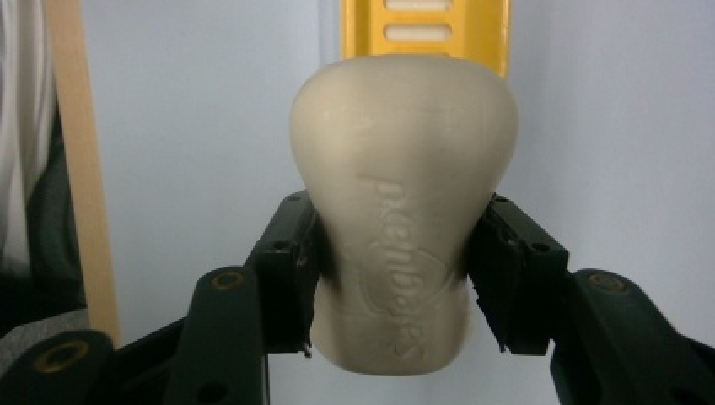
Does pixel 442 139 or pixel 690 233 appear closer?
pixel 442 139

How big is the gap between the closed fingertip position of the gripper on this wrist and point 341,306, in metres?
0.031

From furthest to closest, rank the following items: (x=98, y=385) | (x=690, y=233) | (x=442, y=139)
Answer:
(x=690, y=233), (x=442, y=139), (x=98, y=385)

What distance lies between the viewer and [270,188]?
0.246 metres

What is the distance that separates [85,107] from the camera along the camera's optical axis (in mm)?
249

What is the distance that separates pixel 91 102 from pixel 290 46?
0.433ft

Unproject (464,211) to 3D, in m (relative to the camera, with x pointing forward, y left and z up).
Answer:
(0.080, -0.024, -0.002)

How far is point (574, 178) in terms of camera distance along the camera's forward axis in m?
0.256

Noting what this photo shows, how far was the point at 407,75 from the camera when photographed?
0.072 metres

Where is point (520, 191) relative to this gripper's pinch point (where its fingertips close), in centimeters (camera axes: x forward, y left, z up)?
(14.3, -10.5, 1.4)

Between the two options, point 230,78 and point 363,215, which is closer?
point 363,215

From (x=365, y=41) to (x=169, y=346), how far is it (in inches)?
7.65

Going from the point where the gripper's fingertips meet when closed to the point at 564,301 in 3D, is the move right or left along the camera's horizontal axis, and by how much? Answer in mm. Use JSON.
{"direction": "right", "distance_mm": 32}

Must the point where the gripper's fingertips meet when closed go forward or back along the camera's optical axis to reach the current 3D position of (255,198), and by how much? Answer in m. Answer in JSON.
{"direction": "forward", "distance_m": 0.134}

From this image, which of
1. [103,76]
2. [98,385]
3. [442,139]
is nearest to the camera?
[98,385]

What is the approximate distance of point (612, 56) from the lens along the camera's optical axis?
0.242m

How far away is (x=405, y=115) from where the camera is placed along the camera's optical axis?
7.0 centimetres

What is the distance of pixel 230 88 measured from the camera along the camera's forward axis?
23.4 centimetres

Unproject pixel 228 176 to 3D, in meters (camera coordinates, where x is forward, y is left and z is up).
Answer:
(0.243, 0.085, 0.017)

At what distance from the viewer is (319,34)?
231mm

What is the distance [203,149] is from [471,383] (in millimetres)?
260

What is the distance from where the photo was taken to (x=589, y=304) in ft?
0.203

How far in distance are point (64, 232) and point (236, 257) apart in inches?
6.05

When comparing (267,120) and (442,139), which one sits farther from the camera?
(267,120)

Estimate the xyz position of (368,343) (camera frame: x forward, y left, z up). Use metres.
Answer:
(0.091, -0.003, -0.035)

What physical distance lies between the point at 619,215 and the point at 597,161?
0.044 m

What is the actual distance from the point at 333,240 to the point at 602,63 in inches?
9.95
